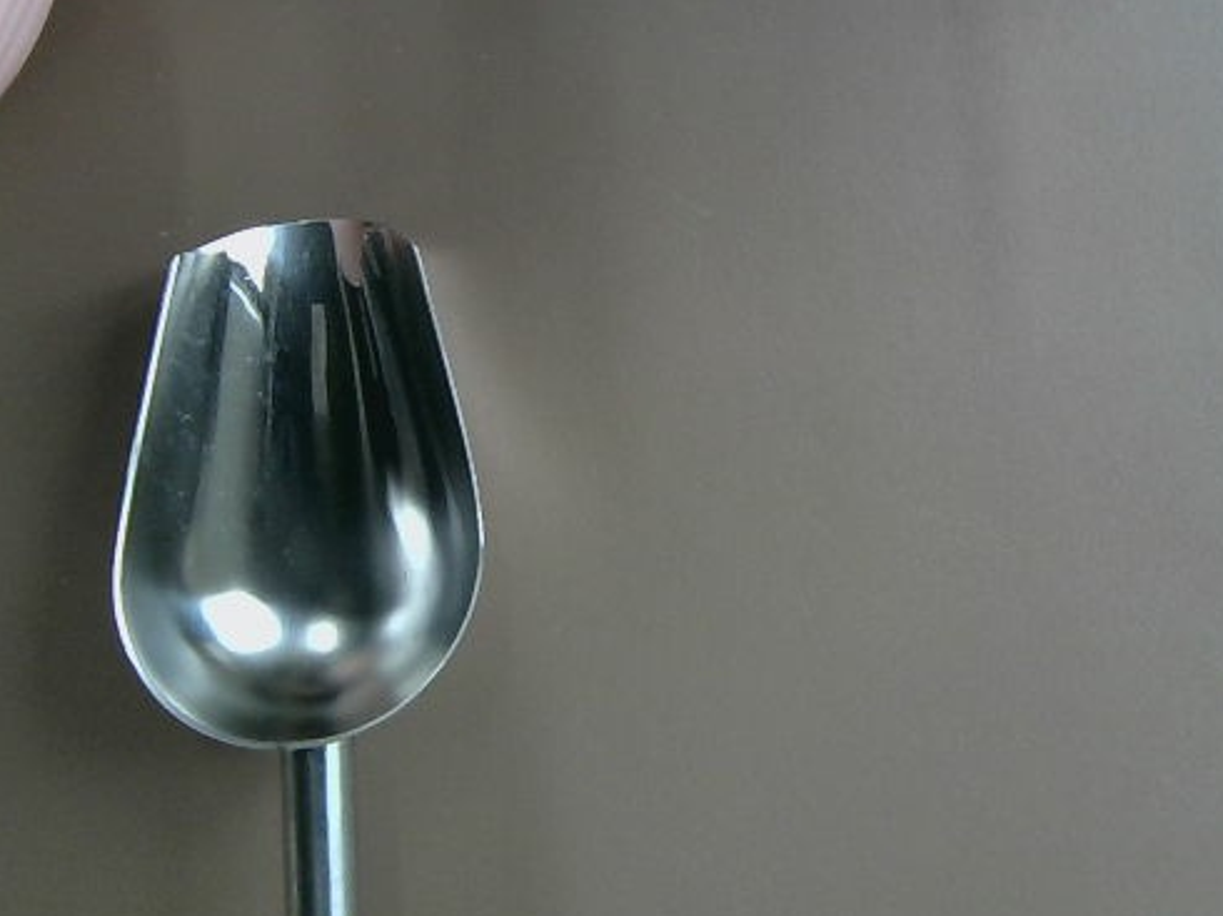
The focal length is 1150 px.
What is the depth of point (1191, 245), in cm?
37.3
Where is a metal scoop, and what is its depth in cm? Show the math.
Pixel: (300, 515)
Edge pixels: (115, 553), (470, 608)
Size in pixels = sqrt((470 - 115)**2 + (608 - 553)**2) = 359 px
Physical size ~ 9.7 cm
Distance = focal length * physical size / size in pixels = 1150 * 9.7 / 359 = 31.1 cm
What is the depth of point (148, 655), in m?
0.308
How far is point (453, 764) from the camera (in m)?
0.354
